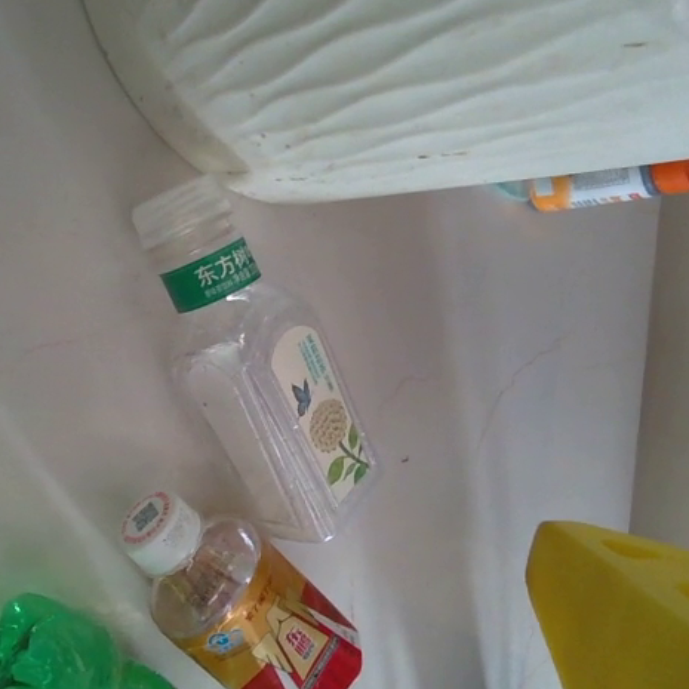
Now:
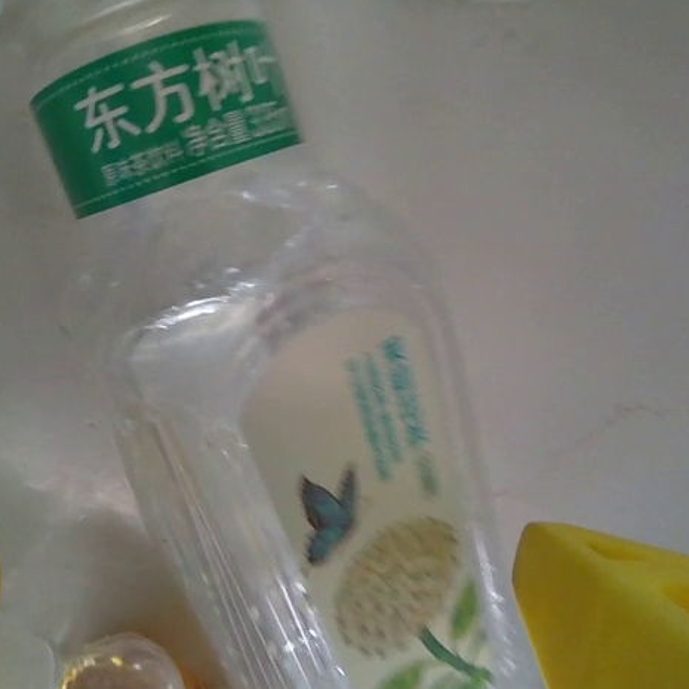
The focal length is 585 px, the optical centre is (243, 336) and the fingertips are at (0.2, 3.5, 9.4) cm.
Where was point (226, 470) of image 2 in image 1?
[268, 384]
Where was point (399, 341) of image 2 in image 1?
[311, 335]
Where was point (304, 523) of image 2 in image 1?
[295, 400]
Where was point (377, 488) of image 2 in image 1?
[314, 387]
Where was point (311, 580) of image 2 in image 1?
[301, 422]
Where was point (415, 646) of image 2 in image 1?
[339, 449]
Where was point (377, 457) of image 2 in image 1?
[312, 376]
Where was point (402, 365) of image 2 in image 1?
[313, 343]
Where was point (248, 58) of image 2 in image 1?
[245, 250]
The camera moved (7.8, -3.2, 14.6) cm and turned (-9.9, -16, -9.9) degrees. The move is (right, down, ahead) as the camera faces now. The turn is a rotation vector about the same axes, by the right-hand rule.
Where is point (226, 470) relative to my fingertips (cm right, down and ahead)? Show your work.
Same point in image 1: (268, 384)
Lens distortion: small
With the camera's turn undone = (268, 384) rotated by (9.9, 16, 9.9) degrees = (437, 301)
Disparity in x = 437 − 226 = 211 px
Pixels from centre = 437 − 243 = 194 px
Depth = (focal length × move right − pixels from centre × move ahead) ÷ disparity = (585 × 7.8 − 194 × 14.6) ÷ 211 = (4563 − 2832.4) ÷ 211 = 1730.6 ÷ 211 = 8.2 cm
Right of the camera = (x − centre x) × depth ÷ focal length = (226 − 243) × 8.2 ÷ 585 = -0.2 cm
Down from the camera = (y − centre y) × depth ÷ focal length = (470 − 336) × 8.2 ÷ 585 = 1.9 cm
From the fingertips = (right, down, depth) − fingertips = (-0.2, 1.9, 8.2) − (0.2, 3.5, 9.4) = (-0.4, -1.6, -1.2) cm
Between the fingers? no
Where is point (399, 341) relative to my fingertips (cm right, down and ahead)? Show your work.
Same point in image 1: (311, 335)
Lens distortion: small
With the camera's turn undone = (311, 335) rotated by (9.9, 16, 9.9) degrees = (497, 257)
Disparity in x = 497 − 399 = 98 px
Pixels from centre = 497 − 243 = 254 px
Depth = (focal length × move right − pixels from centre × move ahead) ÷ disparity = (585 × 7.8 − 254 × 14.6) ÷ 98 = (4563 − 3708.4) ÷ 98 = 854.6 ÷ 98 = 8.7 cm
Right of the camera = (x − centre x) × depth ÷ focal length = (399 − 243) × 8.7 ÷ 585 = 2.3 cm
Down from the camera = (y − centre y) × depth ÷ focal length = (341 − 336) × 8.7 ÷ 585 = 0.1 cm
From the fingertips = (right, down, depth) − fingertips = (2.3, 0.1, 8.7) − (0.2, 3.5, 9.4) = (2.1, -3.4, -0.7) cm
Between the fingers? no
